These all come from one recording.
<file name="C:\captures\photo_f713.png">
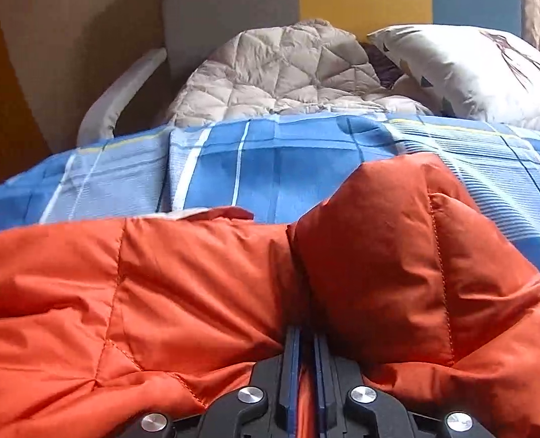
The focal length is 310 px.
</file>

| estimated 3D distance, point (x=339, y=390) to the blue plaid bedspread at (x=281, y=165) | 18.7 centimeters |
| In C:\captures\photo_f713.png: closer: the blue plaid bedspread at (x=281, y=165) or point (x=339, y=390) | point (x=339, y=390) |
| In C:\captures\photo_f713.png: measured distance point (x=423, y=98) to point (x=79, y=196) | 58.5 centimeters |
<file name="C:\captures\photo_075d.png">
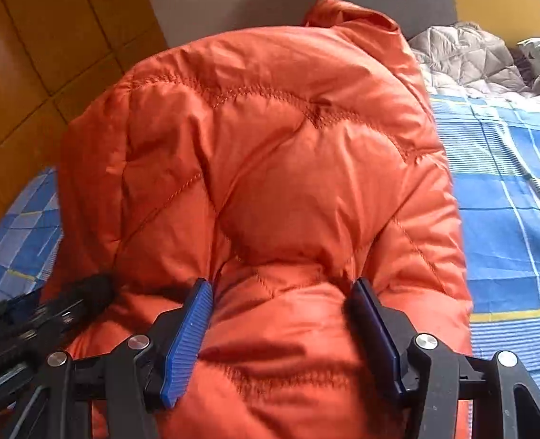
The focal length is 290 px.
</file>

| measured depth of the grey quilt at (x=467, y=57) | 55.9 centimeters |
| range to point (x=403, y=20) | 69.9 centimeters |
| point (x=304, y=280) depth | 11.0 centimeters |
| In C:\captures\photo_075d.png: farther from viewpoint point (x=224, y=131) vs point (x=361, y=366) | point (x=224, y=131) |
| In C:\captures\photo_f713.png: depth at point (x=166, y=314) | 11.1 centimeters |
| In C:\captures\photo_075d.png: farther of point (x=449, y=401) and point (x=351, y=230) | point (x=351, y=230) |
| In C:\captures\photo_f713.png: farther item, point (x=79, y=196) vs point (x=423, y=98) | point (x=423, y=98) |
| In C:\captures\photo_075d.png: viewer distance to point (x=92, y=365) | 6.3 centimeters |
